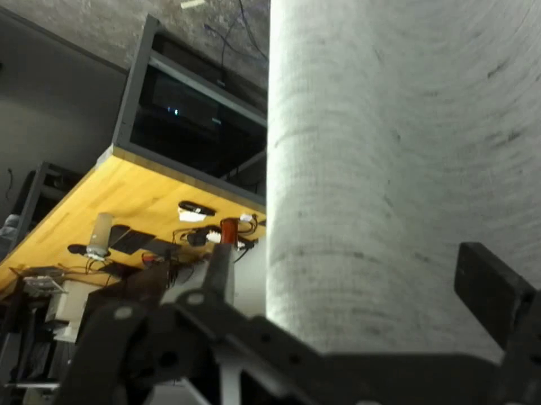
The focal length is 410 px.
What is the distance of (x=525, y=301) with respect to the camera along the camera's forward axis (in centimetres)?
12.3

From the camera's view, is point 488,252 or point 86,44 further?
point 86,44

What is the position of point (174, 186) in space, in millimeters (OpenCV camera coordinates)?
(-432, -72, 1858)

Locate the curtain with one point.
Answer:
(385, 147)

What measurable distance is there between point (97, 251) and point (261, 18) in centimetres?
148.4

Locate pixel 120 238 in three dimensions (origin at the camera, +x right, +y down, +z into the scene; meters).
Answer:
(-0.907, 0.217, 2.490)

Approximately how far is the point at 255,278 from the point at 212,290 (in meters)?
2.241

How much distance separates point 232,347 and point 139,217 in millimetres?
2253

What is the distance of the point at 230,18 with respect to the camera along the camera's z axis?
2.089 metres

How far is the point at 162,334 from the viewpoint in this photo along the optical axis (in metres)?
0.111

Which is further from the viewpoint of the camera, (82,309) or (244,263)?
(82,309)

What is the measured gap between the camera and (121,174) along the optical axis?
5.912ft

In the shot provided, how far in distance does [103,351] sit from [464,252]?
126mm

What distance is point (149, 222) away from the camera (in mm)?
2281

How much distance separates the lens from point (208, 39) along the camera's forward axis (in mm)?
2231

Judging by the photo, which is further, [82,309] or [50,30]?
[82,309]

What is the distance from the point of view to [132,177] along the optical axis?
71.48 inches

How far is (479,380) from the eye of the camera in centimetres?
8.7
